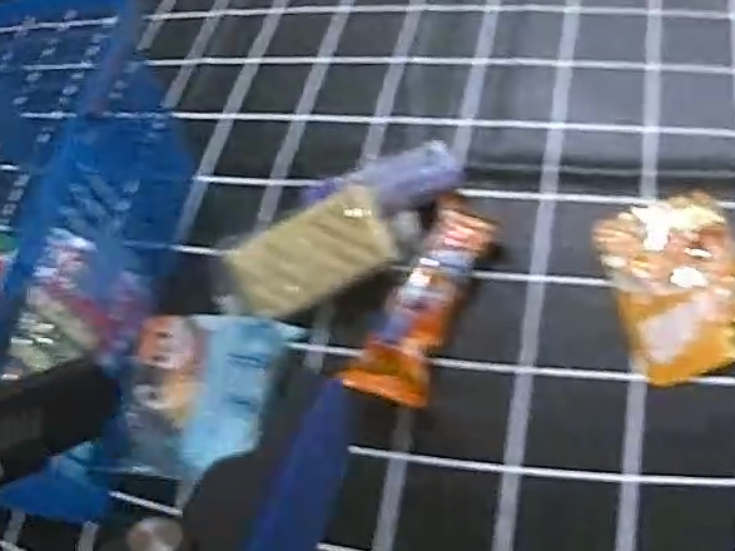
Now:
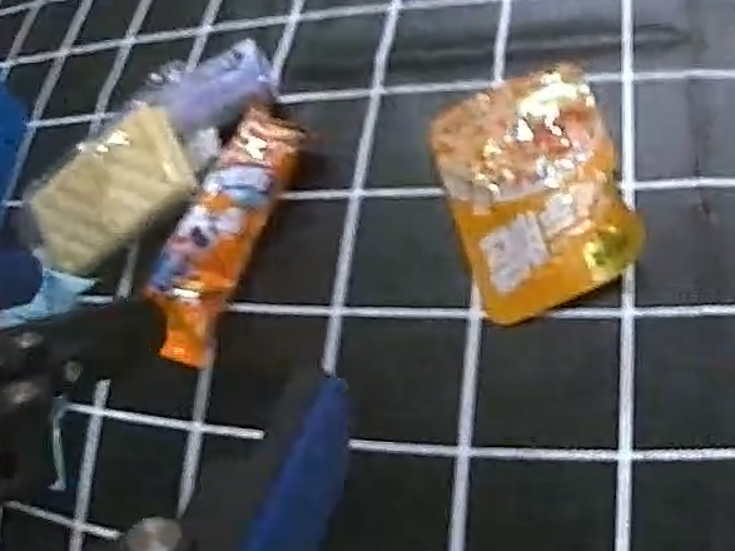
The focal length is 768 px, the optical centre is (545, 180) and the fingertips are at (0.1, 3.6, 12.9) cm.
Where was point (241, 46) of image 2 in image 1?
[432, 144]
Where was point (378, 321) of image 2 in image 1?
[561, 379]
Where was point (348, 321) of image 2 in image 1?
[537, 378]
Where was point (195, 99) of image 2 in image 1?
[397, 185]
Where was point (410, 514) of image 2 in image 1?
[583, 524]
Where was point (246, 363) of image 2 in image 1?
[445, 407]
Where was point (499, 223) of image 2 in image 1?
[657, 311]
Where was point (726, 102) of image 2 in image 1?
out of view
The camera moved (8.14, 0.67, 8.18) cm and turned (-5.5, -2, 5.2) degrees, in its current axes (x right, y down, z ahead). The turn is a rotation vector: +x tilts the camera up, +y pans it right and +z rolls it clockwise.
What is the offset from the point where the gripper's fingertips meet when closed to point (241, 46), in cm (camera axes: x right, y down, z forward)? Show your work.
Match in image 1: (432, 144)
Lens distortion: too large to triangulate
Depth ≈ 29.9 cm
Right of the camera ≈ -12.7 cm
Down from the camera ≈ -5.6 cm
Offset = (right, down, depth) - fingertips = (-12.7, -5.6, 29.9) - (0.1, 3.6, 12.9) = (-12.8, -9.2, 17.0) cm
Between the fingers? no
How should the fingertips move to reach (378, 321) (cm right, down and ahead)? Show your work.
Match in image 1: (561, 379)
Lens distortion: small
Corrected for the turn = (561, 379) rotated by (5.5, 2, -5.2) degrees = (602, 299)
Shift in x = 602 - 378 = 224 px
Pixels from centre = 602 - 545 = 57 px
Depth = (focal length · move right - pixels from centre · move ahead) / shift = (768 · 8.14 - 57 · 8.18) / 224 = (6251.52 - 466.26) / 224 = 5785.26 / 224 = 25.8 cm
Right of the camera ≈ -5.8 cm
Down from the camera ≈ 4.9 cm
Offset = (right, down, depth) - fingertips = (-5.8, 4.9, 25.8) - (0.1, 3.6, 12.9) = (-5.9, 1.3, 12.9) cm
Between the fingers? no
